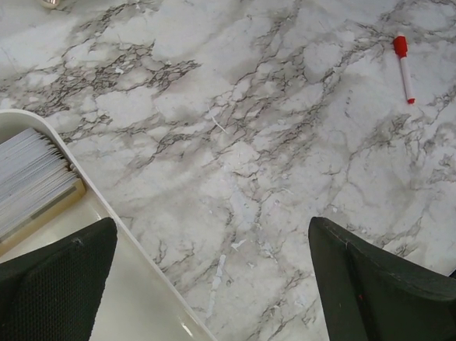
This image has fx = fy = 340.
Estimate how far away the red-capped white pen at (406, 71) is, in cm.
51.5
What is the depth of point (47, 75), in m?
0.334
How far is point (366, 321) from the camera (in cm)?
9.0
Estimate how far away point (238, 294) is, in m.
0.342
